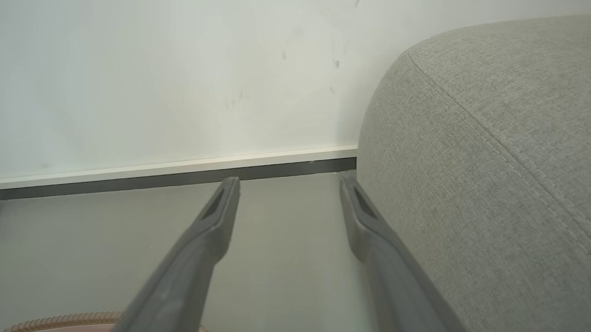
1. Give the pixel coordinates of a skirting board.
[148, 172]
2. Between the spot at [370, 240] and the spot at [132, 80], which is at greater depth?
It's the spot at [132, 80].
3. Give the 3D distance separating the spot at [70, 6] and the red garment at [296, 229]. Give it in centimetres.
I don't see any red garment in this image.
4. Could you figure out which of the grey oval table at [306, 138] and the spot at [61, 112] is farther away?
I don't see a grey oval table.
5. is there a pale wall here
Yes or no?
yes
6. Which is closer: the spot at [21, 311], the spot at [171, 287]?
The spot at [171, 287] is closer to the camera.
